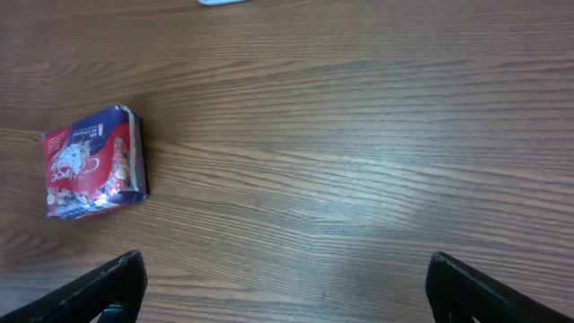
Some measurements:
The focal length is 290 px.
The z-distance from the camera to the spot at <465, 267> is 0.08m.
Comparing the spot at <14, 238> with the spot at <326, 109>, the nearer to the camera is the spot at <326, 109>.
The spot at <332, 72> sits 0.36m from the camera.
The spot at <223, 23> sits 0.42m from the camera.
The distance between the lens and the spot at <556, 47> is 0.30m.
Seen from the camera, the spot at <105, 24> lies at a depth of 0.48m.
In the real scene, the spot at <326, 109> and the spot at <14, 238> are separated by 0.51m, point to point.
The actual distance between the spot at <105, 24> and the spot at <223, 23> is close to 0.23m.
